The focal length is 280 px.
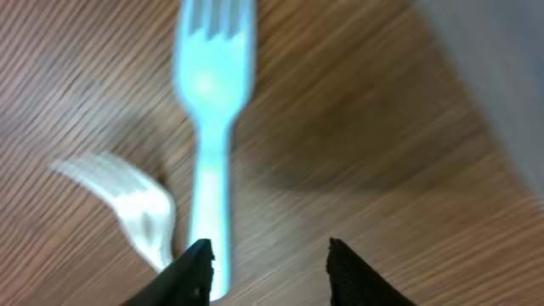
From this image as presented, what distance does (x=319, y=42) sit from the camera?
0.324ft

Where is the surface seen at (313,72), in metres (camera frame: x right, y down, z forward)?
(0.015, -0.030, 0.104)

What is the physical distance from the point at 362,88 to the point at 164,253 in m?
0.12

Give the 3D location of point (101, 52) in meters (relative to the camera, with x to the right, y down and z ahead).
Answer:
(-0.062, -0.037, 0.099)

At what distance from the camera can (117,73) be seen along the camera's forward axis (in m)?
0.10

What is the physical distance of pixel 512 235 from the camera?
0.474 ft

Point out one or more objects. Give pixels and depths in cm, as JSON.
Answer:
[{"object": "white fork", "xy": [127, 204], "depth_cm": 12.5}, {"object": "light blue fork", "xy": [208, 127], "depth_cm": 10.9}]

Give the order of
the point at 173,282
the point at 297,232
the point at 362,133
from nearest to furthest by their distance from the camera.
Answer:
the point at 173,282 → the point at 362,133 → the point at 297,232

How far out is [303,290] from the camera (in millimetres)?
160

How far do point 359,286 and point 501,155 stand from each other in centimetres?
10.6

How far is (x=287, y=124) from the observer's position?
0.371 feet

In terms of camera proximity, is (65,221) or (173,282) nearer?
(173,282)

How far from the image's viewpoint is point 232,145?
0.12 m

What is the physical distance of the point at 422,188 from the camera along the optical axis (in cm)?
12.9

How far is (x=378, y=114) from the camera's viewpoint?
112 millimetres

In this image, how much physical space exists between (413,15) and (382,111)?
0.116 ft

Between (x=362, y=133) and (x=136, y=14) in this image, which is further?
(x=362, y=133)

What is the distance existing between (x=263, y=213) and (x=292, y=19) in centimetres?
8.5
